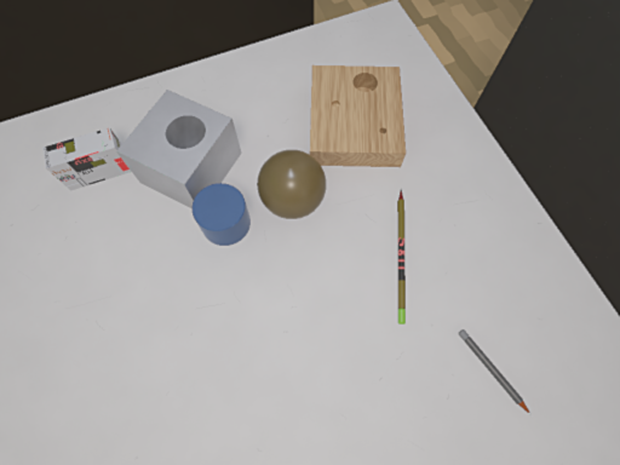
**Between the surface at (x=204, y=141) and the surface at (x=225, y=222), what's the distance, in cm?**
7.9

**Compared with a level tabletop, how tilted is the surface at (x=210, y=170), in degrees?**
90

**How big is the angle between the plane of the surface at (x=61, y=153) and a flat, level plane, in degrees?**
0

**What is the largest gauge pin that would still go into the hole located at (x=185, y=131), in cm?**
3.8

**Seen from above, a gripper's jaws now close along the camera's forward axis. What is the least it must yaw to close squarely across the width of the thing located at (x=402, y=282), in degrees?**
86

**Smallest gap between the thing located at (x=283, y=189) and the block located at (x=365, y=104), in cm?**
1.2

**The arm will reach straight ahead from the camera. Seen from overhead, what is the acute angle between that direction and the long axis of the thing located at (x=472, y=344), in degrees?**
36

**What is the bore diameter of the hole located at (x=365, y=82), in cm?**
2.7

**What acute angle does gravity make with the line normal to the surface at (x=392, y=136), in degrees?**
1

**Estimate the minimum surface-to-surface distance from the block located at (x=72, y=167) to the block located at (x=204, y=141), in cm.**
1.5

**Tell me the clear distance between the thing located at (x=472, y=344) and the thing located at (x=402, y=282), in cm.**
4.8

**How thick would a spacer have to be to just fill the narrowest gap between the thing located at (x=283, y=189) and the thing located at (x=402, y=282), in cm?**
7.8

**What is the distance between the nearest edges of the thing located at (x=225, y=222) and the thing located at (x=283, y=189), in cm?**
1.4

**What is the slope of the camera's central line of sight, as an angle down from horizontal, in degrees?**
68

